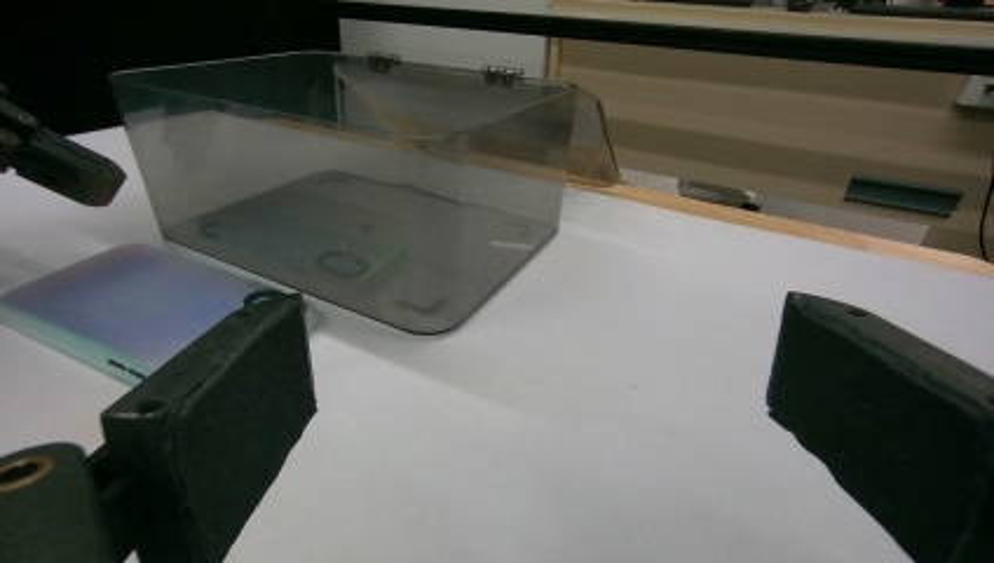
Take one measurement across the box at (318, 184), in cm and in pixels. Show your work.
Physical size ~ 25.1 cm
Edge pixels: (139, 164), (558, 211)
Size in pixels = sqrt((558 - 139)**2 + (211 - 164)**2) = 422 px
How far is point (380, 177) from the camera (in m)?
0.21
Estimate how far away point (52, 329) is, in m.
0.24
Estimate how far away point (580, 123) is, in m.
0.37
